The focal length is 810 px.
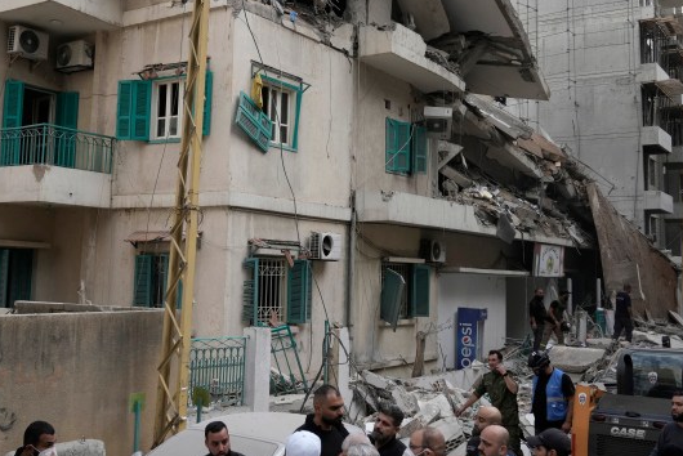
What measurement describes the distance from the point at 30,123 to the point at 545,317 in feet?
43.8

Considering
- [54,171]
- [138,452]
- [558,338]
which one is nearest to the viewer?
[138,452]

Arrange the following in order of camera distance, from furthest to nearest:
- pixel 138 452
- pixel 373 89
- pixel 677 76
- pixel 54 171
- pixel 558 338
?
pixel 677 76, pixel 558 338, pixel 373 89, pixel 54 171, pixel 138 452

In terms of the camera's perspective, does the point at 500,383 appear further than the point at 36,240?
No

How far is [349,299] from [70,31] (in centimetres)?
753

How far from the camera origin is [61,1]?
538 inches

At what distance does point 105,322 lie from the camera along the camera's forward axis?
931 cm

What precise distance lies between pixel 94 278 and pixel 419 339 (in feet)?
23.9

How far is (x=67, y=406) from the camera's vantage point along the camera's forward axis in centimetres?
880

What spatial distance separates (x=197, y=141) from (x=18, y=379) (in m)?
3.11

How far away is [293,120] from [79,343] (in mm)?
6778

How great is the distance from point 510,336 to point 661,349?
15203 millimetres

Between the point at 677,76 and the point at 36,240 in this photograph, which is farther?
the point at 677,76

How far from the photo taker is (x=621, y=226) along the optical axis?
85.8ft

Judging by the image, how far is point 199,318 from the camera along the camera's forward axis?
13.3 metres

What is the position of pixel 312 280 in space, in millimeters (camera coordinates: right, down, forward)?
(-544, 952, 14982)

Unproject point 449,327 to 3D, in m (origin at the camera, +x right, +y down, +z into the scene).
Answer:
(2.60, 2.40, 19.95)

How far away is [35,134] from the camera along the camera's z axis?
1399 cm

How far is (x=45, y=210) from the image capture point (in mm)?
15515

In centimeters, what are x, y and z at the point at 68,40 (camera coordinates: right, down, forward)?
(-540, -371, 1555)

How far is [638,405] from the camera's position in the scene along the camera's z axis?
9.10 metres

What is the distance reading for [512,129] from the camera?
26.6 metres

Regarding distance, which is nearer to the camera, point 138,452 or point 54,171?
point 138,452
